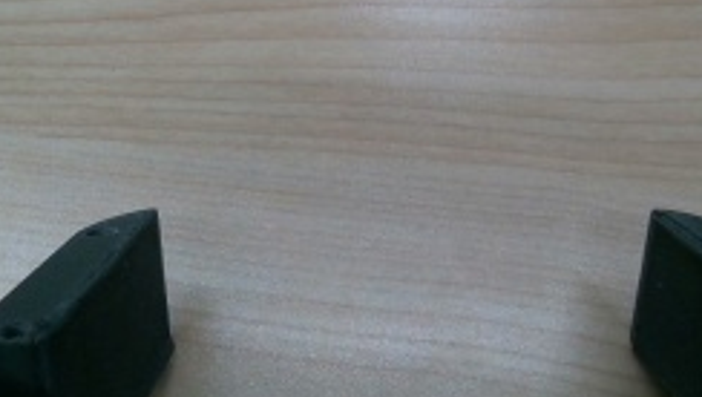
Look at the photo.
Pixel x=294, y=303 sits 107mm from the camera.
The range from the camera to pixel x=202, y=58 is 133mm.
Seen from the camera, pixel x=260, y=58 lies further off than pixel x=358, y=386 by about 33mm.
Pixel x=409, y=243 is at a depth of 112mm.
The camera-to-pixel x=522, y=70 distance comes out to 132mm.
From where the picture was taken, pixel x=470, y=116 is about 126mm away.
